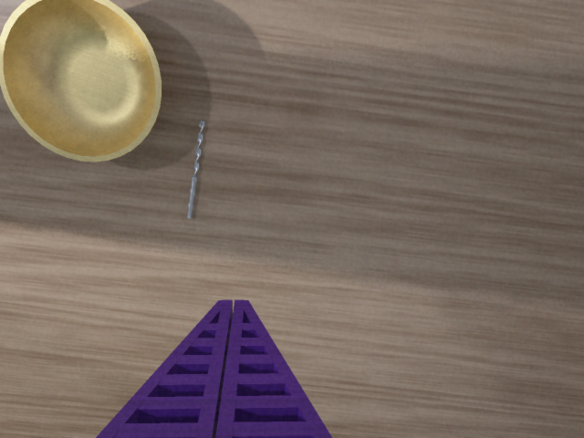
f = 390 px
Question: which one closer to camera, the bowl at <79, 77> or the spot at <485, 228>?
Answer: The nearer one is the bowl at <79, 77>.

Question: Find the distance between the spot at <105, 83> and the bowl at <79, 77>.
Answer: About 1.4 cm, straight-line.

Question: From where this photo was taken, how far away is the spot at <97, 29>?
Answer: Maybe 20.5 cm.

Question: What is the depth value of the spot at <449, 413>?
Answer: Approximately 31.3 cm.

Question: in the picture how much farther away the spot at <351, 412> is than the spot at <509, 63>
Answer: About 8.4 cm.

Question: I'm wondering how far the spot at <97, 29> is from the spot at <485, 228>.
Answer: That's roughly 26.0 cm.

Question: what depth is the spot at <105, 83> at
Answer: The depth is 21.6 cm.

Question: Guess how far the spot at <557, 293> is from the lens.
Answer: Somewhere near 27.9 cm.

